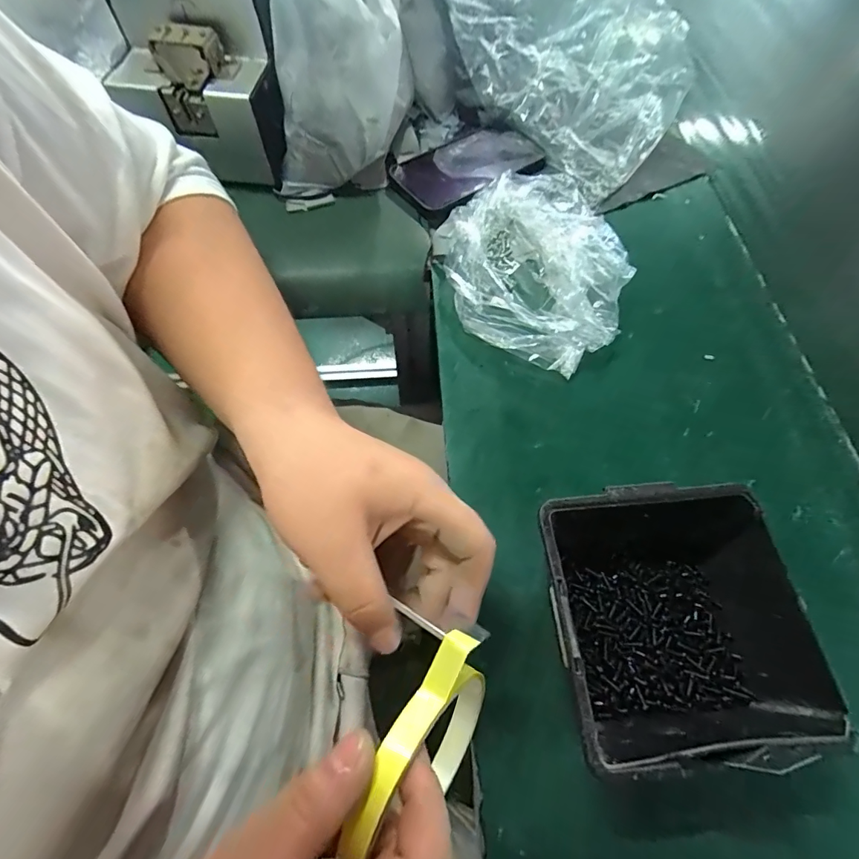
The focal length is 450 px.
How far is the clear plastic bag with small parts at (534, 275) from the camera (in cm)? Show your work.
Edges: (476, 194), (603, 347)
True size: about 16.3 cm
Size in pixels = sqrt((603 - 476)^2 + (347 - 194)^2) = 199 px
Distance = focal length * true size / size in pixels = 450 * 16.3 / 199 = 36.9 cm
